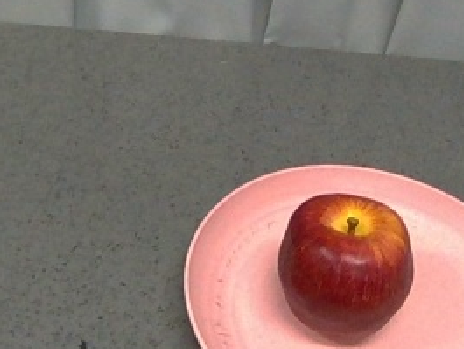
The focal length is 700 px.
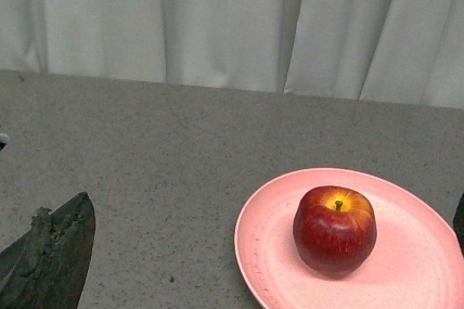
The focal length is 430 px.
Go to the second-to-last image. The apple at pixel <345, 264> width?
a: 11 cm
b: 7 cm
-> b
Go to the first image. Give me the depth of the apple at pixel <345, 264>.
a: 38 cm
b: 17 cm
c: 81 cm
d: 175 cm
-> a
